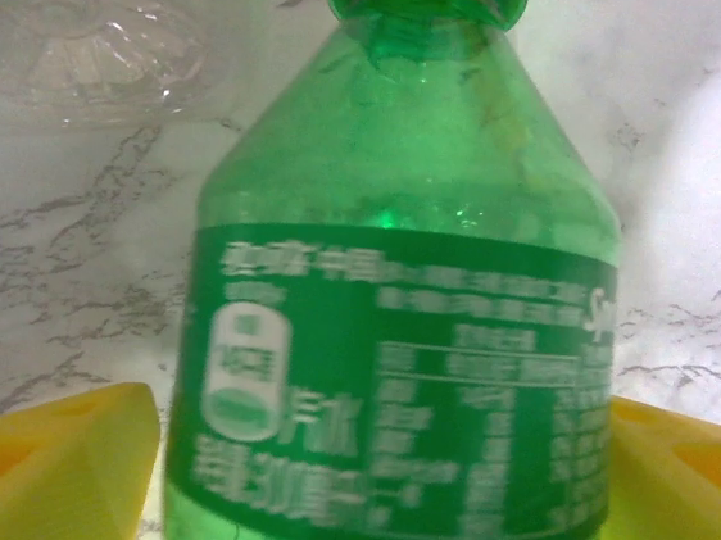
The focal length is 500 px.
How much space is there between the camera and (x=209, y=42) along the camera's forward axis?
104 millimetres

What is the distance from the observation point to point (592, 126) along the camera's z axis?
124 millimetres

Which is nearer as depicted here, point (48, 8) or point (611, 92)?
point (48, 8)

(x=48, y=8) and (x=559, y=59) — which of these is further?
(x=559, y=59)

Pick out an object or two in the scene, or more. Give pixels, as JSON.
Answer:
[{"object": "green plastic bottle", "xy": [400, 208]}]

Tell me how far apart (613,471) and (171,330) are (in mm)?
81

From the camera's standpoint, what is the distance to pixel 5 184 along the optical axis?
0.094 m

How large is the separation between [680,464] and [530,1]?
0.106 m

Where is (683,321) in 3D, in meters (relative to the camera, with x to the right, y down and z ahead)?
(0.080, 0.013, 0.127)

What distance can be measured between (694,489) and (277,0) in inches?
4.46

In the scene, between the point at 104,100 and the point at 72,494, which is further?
the point at 104,100

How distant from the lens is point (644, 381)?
123 millimetres

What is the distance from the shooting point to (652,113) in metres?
0.128

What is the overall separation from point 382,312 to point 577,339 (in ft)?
0.088

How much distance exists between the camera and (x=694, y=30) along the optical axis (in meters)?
0.132

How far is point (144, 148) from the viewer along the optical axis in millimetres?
100

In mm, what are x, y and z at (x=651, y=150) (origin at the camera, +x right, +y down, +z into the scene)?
(74, -30, 127)

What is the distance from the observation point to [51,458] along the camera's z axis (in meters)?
0.067
